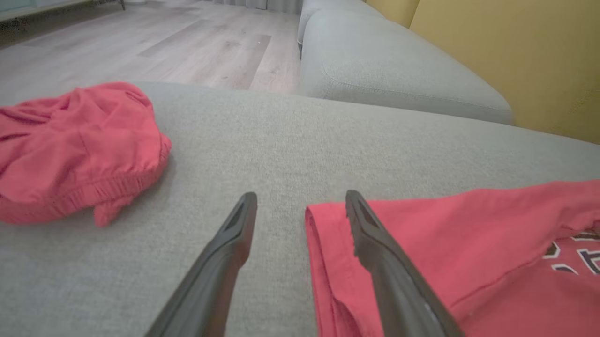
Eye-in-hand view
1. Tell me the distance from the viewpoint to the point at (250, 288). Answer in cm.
14.5 cm.
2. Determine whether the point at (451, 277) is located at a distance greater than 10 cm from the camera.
Yep.
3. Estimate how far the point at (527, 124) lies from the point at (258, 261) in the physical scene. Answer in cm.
82.3 cm.
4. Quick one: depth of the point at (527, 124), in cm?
60.5 cm.
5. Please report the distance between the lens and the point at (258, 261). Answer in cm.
15.6 cm.
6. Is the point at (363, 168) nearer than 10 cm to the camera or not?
Nope.
